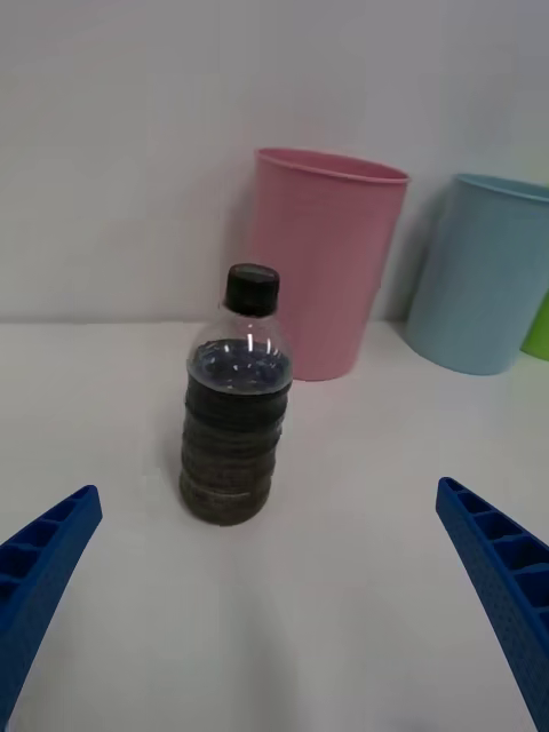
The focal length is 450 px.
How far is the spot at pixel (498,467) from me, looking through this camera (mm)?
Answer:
That's 424 millimetres.
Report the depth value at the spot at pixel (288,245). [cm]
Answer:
It's about 43.9 centimetres away.
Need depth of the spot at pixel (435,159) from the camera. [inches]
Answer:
The depth is 22.7 inches.
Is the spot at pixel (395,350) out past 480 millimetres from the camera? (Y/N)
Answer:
Y
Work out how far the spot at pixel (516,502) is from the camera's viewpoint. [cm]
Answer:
It's roughly 38.3 centimetres from the lens.
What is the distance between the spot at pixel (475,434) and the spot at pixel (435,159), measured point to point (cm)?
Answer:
Estimated: 35.5 centimetres.
